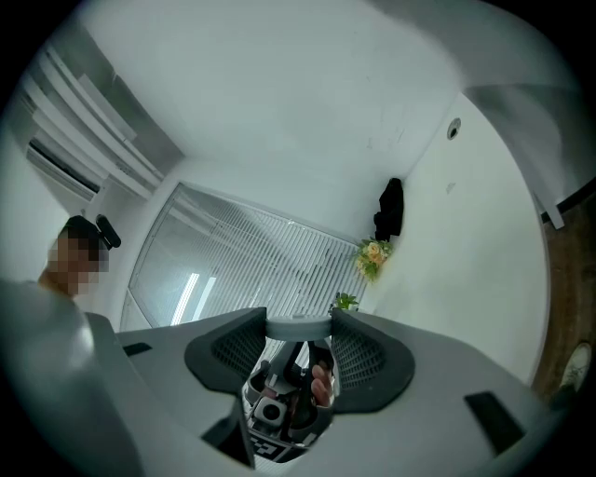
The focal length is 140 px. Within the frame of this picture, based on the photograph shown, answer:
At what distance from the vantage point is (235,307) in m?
0.65

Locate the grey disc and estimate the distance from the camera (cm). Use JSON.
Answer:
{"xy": [298, 326], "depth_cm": 8.4}

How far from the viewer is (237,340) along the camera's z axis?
2.43 inches

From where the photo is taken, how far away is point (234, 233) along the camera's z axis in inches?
31.17

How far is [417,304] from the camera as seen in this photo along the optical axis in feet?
0.73

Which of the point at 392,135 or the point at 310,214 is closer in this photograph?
the point at 392,135

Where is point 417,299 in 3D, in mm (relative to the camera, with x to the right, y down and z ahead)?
(245, 121, 228)

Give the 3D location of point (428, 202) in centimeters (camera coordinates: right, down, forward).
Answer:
(35.0, -10.3, 29.4)

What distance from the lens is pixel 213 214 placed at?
0.86m

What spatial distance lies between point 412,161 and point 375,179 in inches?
7.54

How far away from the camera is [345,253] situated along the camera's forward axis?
678 mm

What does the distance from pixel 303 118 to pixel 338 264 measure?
661 mm

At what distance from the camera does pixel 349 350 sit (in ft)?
0.22

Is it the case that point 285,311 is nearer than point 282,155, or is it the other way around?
point 285,311

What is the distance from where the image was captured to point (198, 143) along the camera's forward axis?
84.2cm

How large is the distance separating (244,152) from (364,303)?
1070 mm

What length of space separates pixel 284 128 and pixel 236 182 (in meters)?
0.49

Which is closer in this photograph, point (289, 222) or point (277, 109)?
point (277, 109)
